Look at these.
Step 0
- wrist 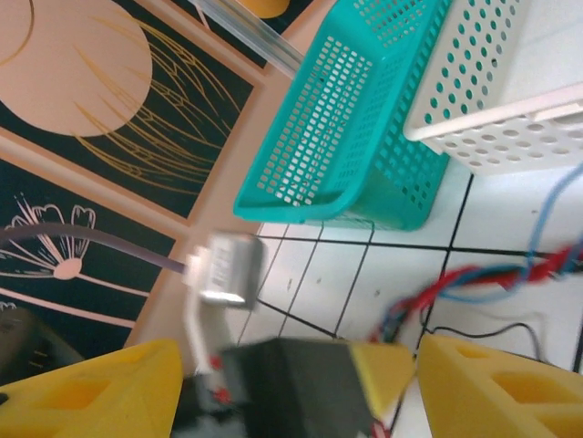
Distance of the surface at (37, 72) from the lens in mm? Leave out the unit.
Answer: 567
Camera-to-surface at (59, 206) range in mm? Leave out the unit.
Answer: 575
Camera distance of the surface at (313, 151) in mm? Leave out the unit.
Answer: 503
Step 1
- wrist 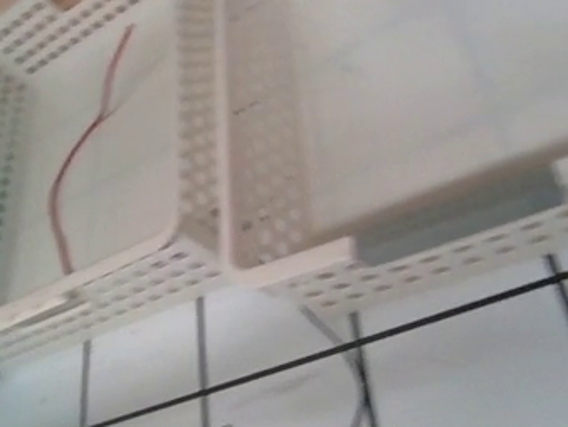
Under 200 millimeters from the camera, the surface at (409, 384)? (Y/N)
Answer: N
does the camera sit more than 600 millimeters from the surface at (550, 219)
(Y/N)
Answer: N
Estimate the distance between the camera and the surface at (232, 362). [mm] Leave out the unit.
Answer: 380
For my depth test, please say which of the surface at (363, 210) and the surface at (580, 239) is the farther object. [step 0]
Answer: surface at (363, 210)
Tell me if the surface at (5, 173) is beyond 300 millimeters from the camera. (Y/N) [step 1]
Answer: Y
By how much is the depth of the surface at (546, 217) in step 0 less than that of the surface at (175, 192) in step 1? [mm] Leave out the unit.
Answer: 111
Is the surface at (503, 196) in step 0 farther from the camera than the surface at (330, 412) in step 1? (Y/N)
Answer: N
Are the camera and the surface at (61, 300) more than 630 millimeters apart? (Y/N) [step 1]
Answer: N
